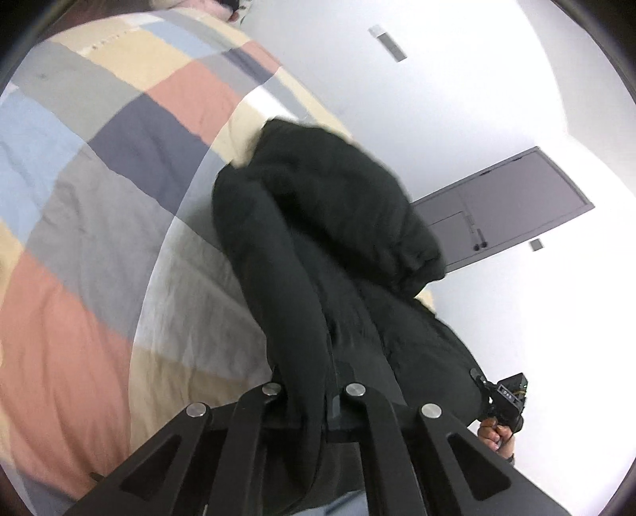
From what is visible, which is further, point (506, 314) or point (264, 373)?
point (506, 314)

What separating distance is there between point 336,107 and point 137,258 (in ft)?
6.345

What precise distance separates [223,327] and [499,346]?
1.501 metres

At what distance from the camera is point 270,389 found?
8.6 cm

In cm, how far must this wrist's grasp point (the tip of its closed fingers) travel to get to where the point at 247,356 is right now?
19.5

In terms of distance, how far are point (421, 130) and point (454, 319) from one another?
4.911ft

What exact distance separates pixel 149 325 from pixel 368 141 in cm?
206.6

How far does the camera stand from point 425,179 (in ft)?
6.454

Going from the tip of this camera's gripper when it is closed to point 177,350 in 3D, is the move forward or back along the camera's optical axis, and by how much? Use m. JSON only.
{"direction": "forward", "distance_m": 0.095}

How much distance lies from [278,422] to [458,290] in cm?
173.4

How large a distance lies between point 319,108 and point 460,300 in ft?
4.673

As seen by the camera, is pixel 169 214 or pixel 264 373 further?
pixel 264 373

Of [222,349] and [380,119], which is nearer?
[222,349]

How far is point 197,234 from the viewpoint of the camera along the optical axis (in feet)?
0.939

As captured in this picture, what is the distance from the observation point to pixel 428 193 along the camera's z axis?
2.074 m

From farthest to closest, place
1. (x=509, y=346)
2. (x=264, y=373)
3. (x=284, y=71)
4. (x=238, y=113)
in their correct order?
(x=509, y=346) → (x=284, y=71) → (x=238, y=113) → (x=264, y=373)

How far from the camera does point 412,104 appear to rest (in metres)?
1.433

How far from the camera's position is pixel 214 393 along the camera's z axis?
23.9 centimetres

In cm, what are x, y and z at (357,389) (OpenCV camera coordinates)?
(1.6, 4.3, 8.5)

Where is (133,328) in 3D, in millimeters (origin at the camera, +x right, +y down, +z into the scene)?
(-185, 52, 195)

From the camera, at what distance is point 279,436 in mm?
72

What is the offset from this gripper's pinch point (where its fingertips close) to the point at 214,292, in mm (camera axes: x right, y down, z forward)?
(-123, -16, 154)

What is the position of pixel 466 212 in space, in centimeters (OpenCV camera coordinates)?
(124.4, -53.0, 168.6)

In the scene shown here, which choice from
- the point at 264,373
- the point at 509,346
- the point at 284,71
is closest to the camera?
the point at 264,373

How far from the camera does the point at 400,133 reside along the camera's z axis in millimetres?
1667

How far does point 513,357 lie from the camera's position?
1.006 meters

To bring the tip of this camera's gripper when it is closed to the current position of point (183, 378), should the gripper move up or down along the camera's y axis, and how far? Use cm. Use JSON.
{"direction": "down", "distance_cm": 7.4}
